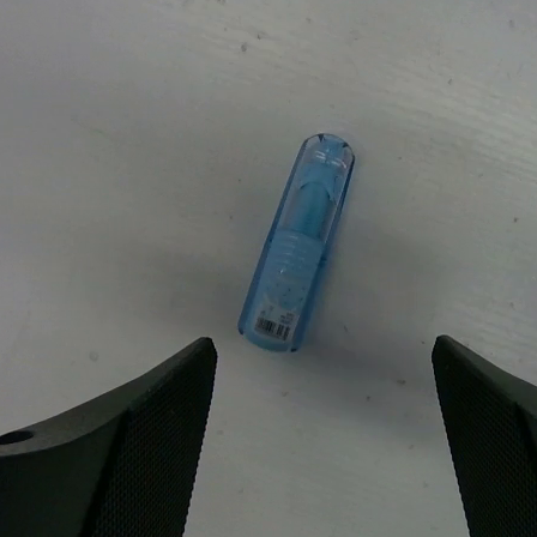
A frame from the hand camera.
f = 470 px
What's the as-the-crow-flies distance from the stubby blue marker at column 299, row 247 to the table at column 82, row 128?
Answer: 9.6 centimetres
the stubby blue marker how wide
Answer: 2.4 centimetres
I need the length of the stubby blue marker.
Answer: 8.3 centimetres
